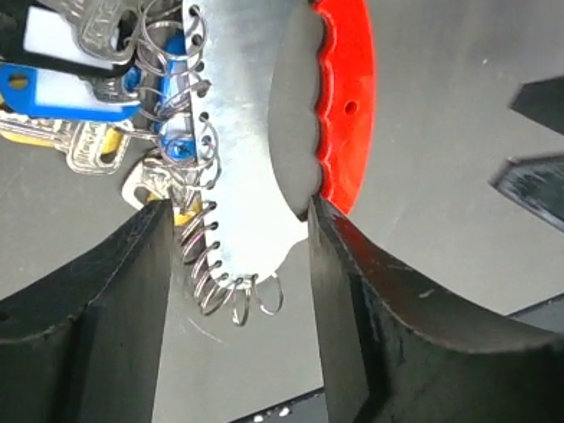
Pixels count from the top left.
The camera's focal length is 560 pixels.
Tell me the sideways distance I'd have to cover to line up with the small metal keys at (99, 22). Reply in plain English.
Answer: Probably 0.046 m left.
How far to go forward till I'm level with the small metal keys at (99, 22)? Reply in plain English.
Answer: The small metal keys at (99, 22): 0.068 m.
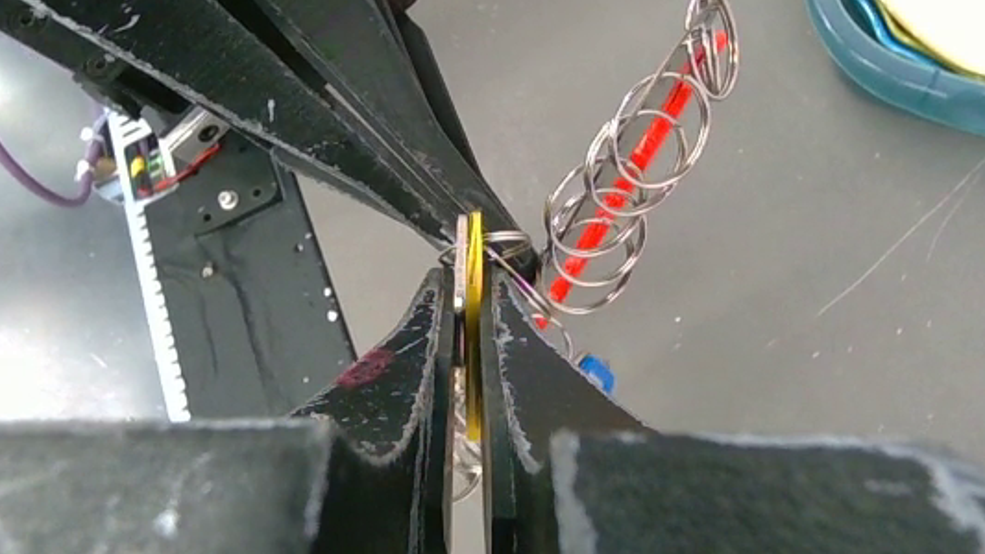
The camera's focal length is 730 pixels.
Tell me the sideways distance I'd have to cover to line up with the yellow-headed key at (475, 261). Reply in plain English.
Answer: Probably 0.001 m right.
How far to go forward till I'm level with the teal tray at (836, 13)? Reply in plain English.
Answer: The teal tray at (836, 13): 0.245 m.
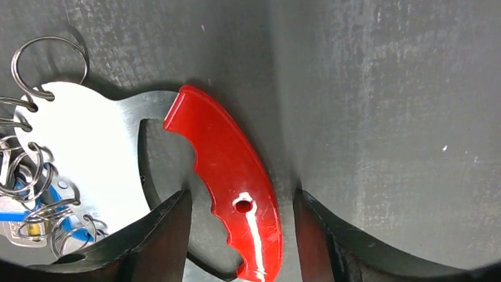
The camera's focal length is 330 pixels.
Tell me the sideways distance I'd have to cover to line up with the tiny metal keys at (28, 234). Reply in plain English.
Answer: Probably 0.109 m left.
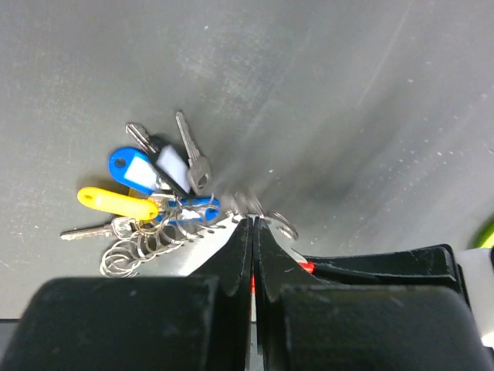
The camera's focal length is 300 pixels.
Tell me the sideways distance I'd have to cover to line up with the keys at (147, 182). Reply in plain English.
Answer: Probably 0.067 m left.
